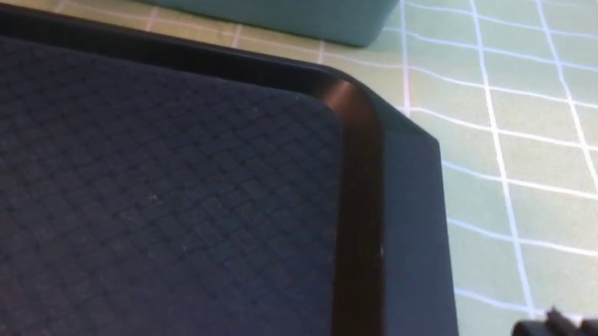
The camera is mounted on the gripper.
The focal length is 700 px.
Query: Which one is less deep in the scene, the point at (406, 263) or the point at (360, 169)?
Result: point at (406, 263)
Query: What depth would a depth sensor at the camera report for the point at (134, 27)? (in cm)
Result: 38.3
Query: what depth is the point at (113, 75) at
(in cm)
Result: 34.7
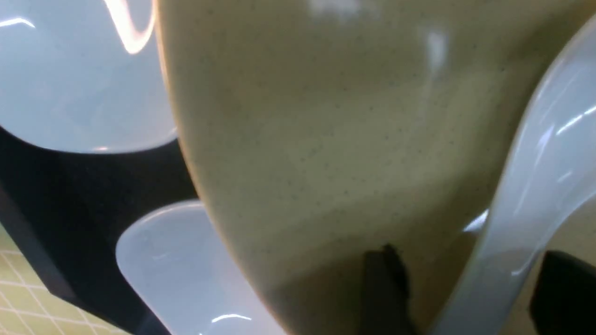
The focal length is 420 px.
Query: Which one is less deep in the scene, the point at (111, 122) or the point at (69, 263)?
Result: point at (111, 122)
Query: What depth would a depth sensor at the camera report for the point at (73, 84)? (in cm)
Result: 19.9
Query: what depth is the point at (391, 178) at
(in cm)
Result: 13.1
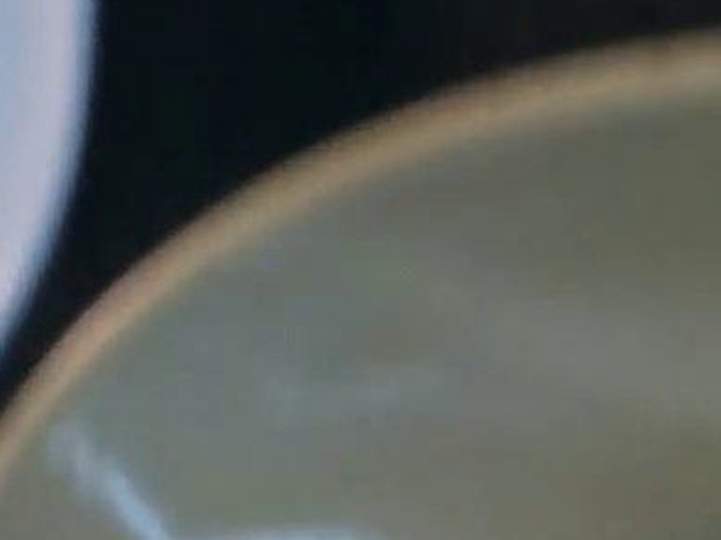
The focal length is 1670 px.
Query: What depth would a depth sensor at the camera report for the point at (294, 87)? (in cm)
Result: 25.2
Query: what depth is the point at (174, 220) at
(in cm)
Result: 26.3
